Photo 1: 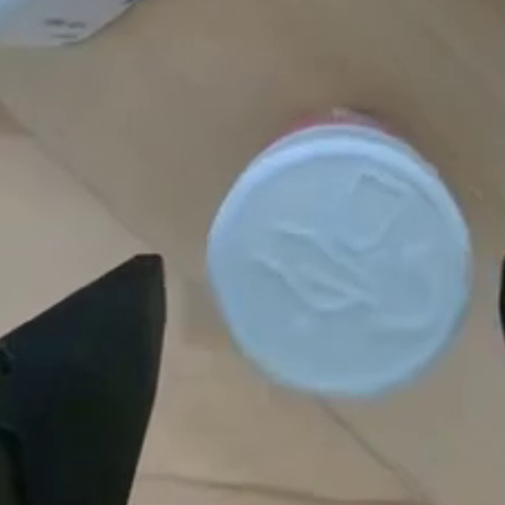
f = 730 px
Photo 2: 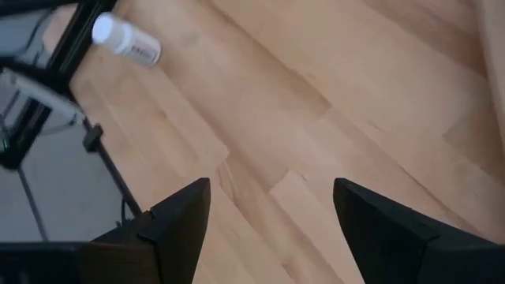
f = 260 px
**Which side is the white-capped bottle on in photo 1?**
Right

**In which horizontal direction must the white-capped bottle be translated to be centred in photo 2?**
Right

